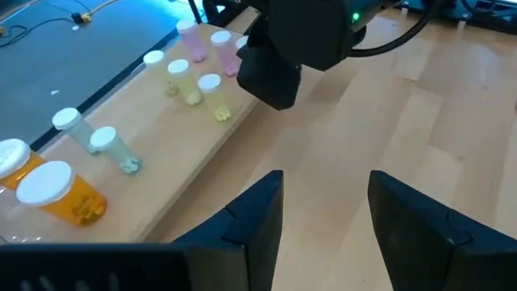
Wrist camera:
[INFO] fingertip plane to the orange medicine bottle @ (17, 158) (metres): 0.173
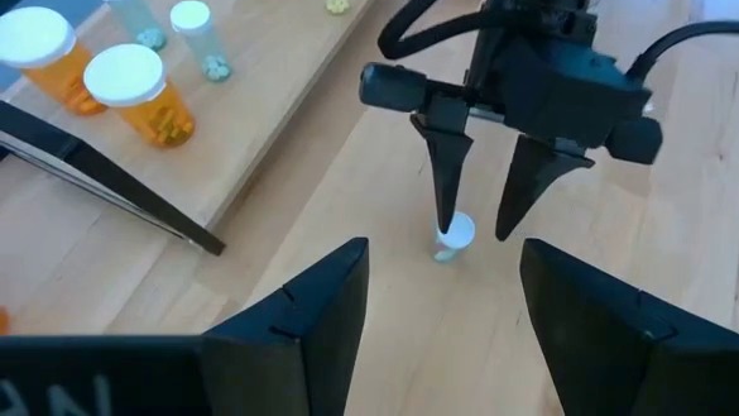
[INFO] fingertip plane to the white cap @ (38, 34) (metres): 0.180
